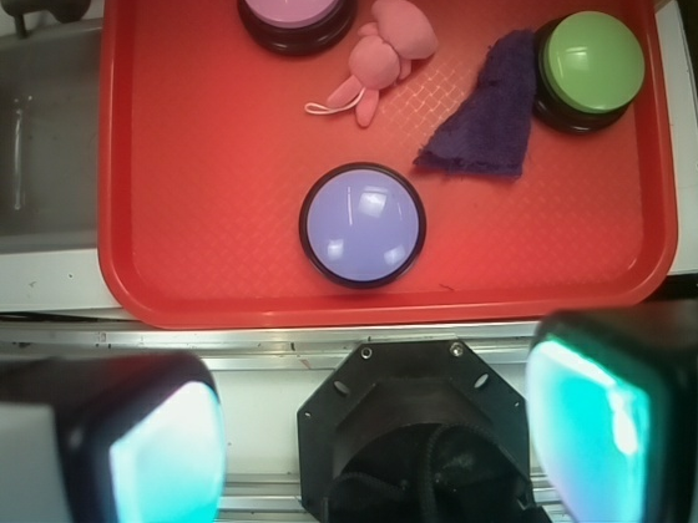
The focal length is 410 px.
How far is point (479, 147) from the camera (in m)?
0.274
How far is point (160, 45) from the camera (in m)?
0.292
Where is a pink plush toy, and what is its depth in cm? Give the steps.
Pixel: (400, 37)
Edges: (350, 108), (417, 8)
Size in pixels = √((417 − 350)² + (108 − 8)²) = 120 px
Actual size ≈ 7.9 cm
Depth = focal length × actual size / size in pixels = 410 × 7.9 / 120 = 27.0 cm
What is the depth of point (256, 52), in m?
0.294
